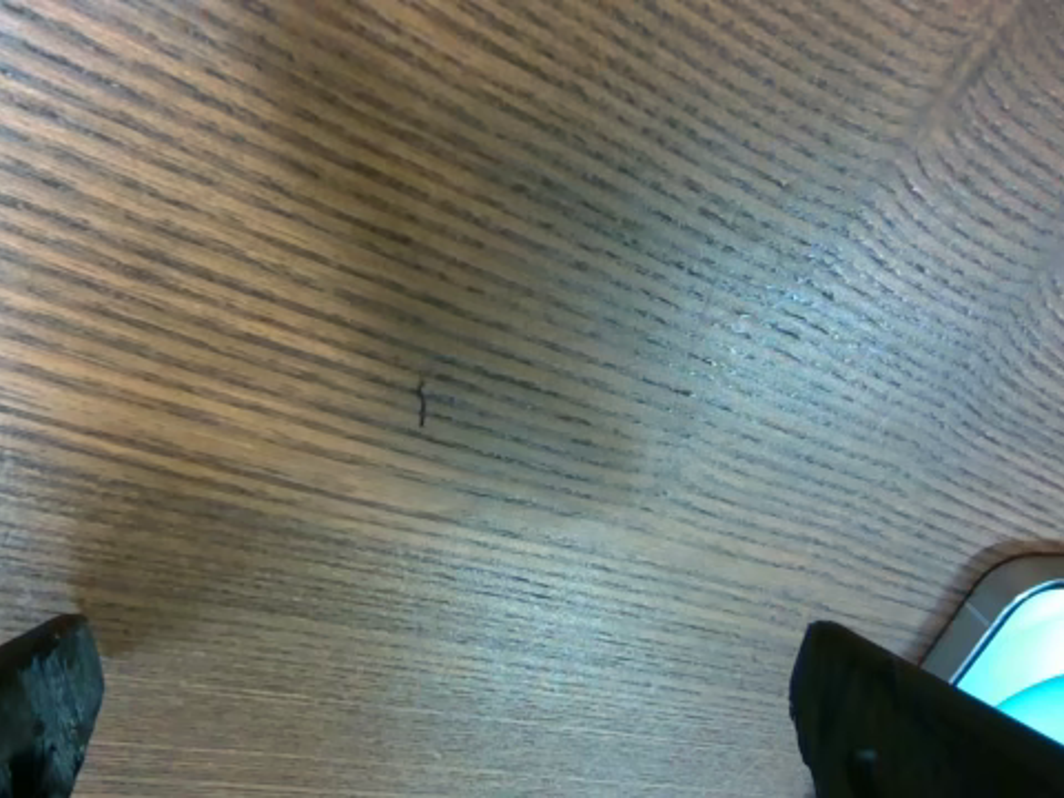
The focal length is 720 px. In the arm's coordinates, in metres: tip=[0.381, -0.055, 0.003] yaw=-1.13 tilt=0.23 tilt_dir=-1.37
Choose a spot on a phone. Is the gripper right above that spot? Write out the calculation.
Phone: pixel (1049, 646)
Spot straight below the gripper: (429, 578)
Gap right in the picture: about 0.125 m
Gap up in the picture: about -0.036 m
Picture right, in the arm's axes = (cos(yaw), sin(yaw)) = (cos(-1.13), sin(-1.13)) = (0.427, -0.904)
Picture up, in the arm's axes = (-sin(yaw), cos(yaw)) = (0.904, 0.427)
Move = gap right * picture right + gap up * picture up = 0.125 * (0.427, -0.904) + (-0.036) * (0.904, 0.427) = (0.021, -0.128) m
Goal = tip + move = (0.381, -0.055) + (0.021, -0.128) = (0.402, -0.183) m
Distance to move = sqrt(0.021^2 + (-0.128)^2) = 0.130 m
Lined up (within 0.02 m)? 0.130 >= 0.02, so no
